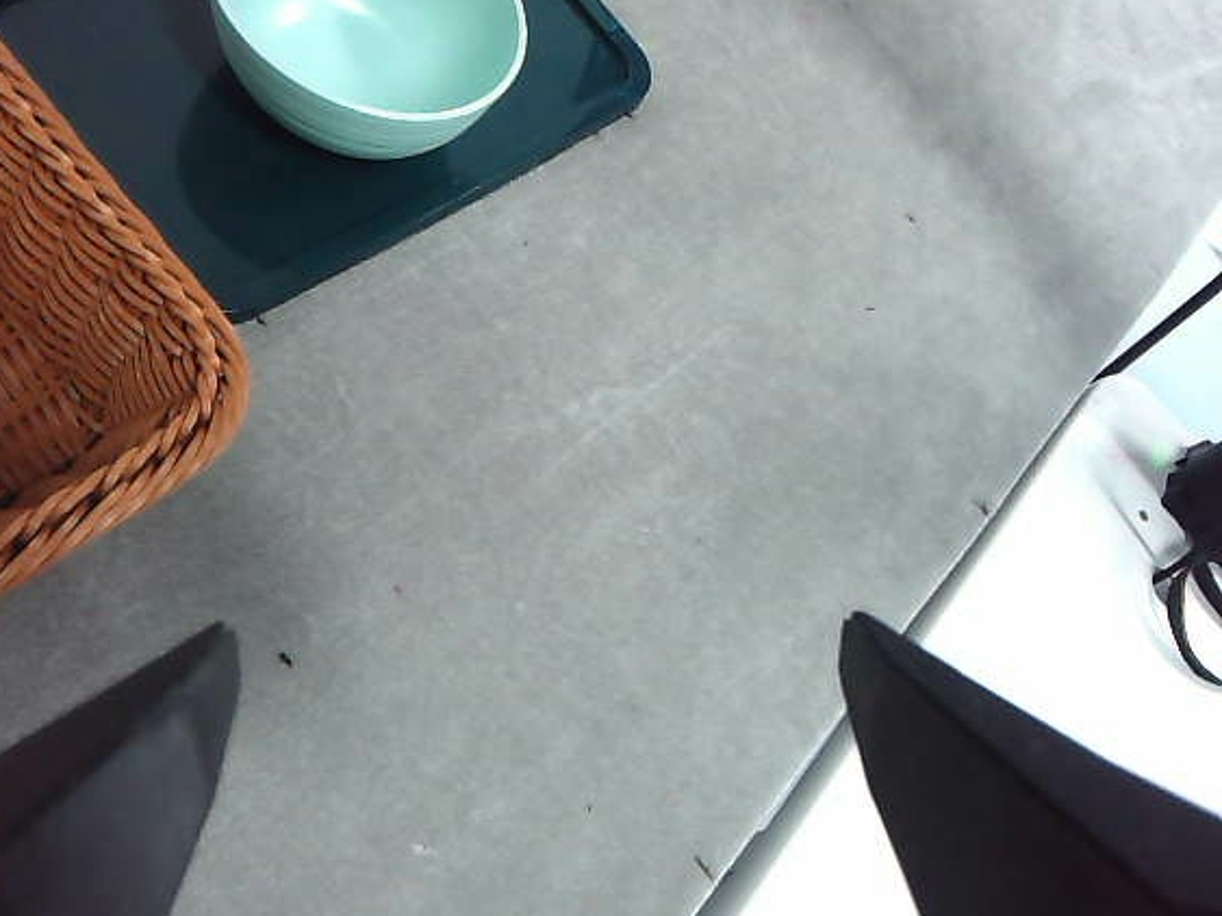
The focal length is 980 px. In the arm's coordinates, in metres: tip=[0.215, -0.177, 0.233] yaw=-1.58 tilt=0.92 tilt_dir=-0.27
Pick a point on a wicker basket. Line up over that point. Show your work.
Wicker basket: at (81, 374)
Spot straight below the gripper: (326, 843)
Offset right in the image ≈ -0.094 m
Offset up in the image ≈ 0.131 m
Image right, in the arm's axes = (cos(yaw), sin(yaw)) = (cos(-1.58), sin(-1.58)) = (-0.009, -1.000)
Image up, in the arm's axes = (-sin(yaw), cos(yaw)) = (1.000, -0.009)
Move = offset right × image right + offset up × image up = -0.094 × (-0.009, -1.000) + 0.131 × (1.000, -0.009) = (0.132, 0.093) m
Goal = tip + move = (0.215, -0.177) + (0.132, 0.093) = (0.347, -0.084) m
Length of the move = √(0.132² + 0.093²) = 0.161 m
Lined up already (within 0.02 m)? 0.161 ≥ 0.02, so no
